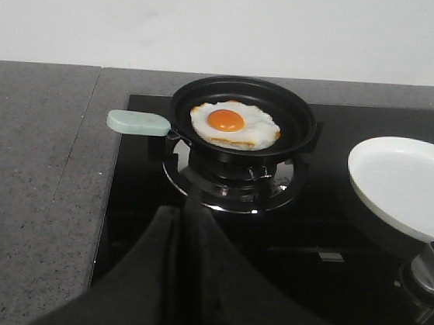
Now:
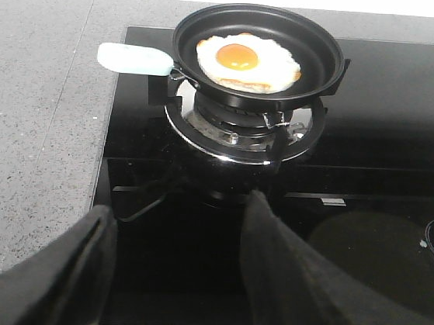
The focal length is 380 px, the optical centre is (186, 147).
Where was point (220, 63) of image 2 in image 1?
[211, 125]
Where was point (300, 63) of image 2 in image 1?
[280, 125]
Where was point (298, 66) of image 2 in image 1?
[278, 127]
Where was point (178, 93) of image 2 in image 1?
[174, 151]
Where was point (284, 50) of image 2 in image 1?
[266, 114]
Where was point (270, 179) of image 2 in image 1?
[257, 227]
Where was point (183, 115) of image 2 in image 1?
[179, 170]
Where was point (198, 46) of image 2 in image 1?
[191, 111]
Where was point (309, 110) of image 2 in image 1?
[291, 166]
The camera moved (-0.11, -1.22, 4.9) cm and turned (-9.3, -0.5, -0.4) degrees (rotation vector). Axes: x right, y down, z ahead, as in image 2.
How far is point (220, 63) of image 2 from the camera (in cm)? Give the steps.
Same point in image 1: (211, 125)
Lens distortion: small
Corrected for the turn = (211, 125) rotated by (9.3, 0.5, 0.4) degrees = (215, 62)
Shift in x = 215 - 220 = -5 px, too small to triangulate
Depth by eye ≈ 37.0 cm
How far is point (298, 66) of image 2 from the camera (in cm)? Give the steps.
Same point in image 1: (278, 127)
Lens distortion: small
Corrected for the turn = (278, 127) rotated by (9.3, 0.5, 0.4) degrees = (284, 65)
Shift in x = 284 - 298 = -14 px
Pixels from centre = 284 - 186 = 98 px
Depth = (focal length × move right - pixels from centre × move ahead) / shift = (380 × (-0.11) - 98 × 4.9) / (-14) = (-41.8 - 480.2) / (-14) = -522 / (-14) = 37.3 cm
